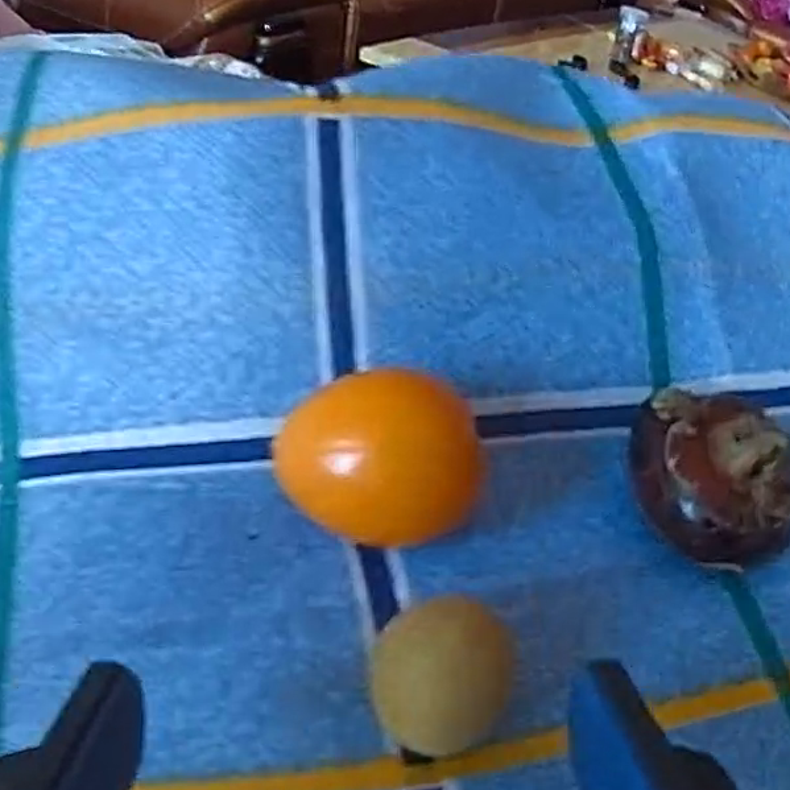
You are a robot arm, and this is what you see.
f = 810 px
**Question:** Check whether the width of the round yellow-brown fruit near 446,656 is under 0.05 meters. Write 1 for yes and 0 for no.
**Answer:** 1

**Question:** Estimate how far from the lens the dark wrinkled fruit near 710,466 is. Answer in metres. Roughly is fine.
**Answer:** 0.16 meters

